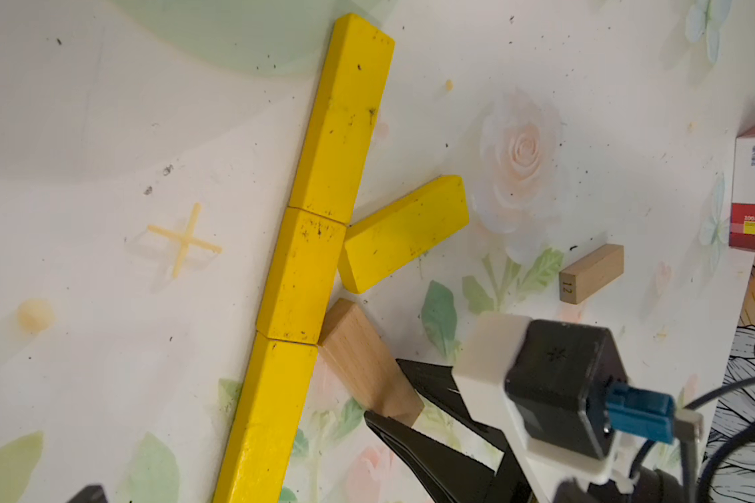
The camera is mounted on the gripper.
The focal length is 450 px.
1. Edge to edge, how wide is the slanted yellow block located at x=359, y=53, in millimeters? Digits only.
32
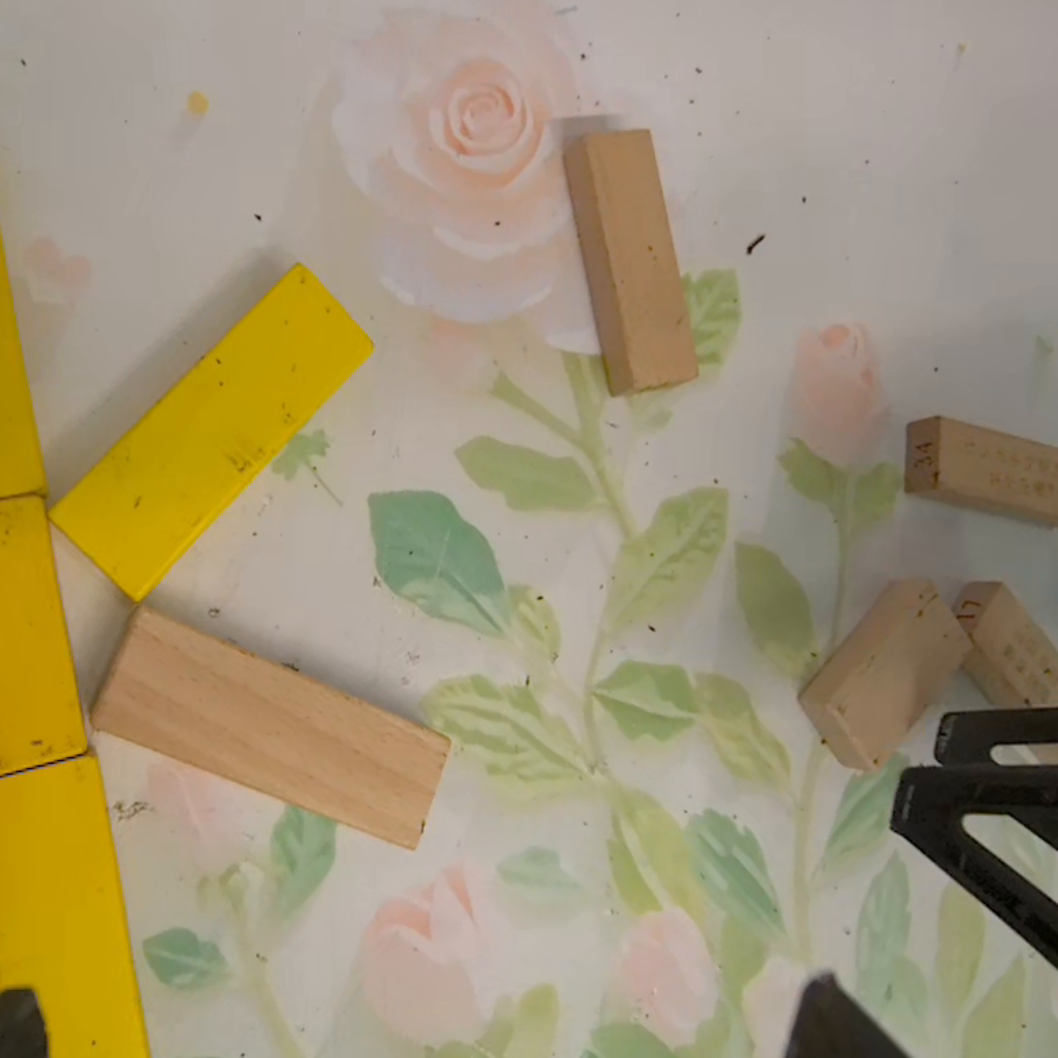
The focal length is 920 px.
2. Edge to edge, how wide is the yellow block located at x=244, y=401, in millimeters? Digits only.
29
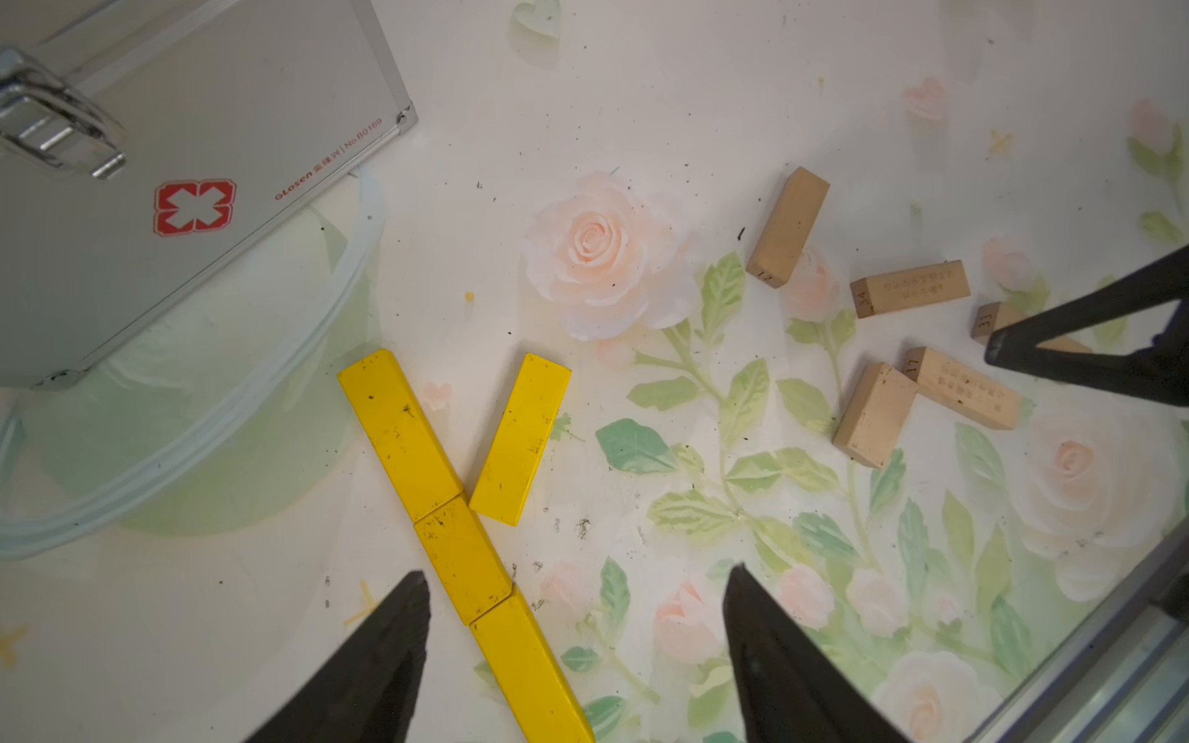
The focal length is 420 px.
3. Edge to edge, how wide is the short yellow block located at x=456, y=543, in millimeters? Digits only.
33
